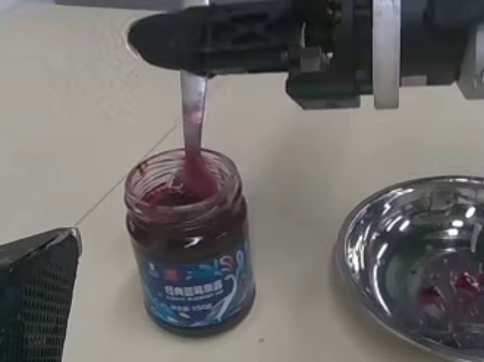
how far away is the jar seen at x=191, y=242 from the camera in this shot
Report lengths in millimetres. ~254 mm
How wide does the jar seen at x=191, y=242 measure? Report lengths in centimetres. ~5.1 cm
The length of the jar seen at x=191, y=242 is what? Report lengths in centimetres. ~9.0 cm
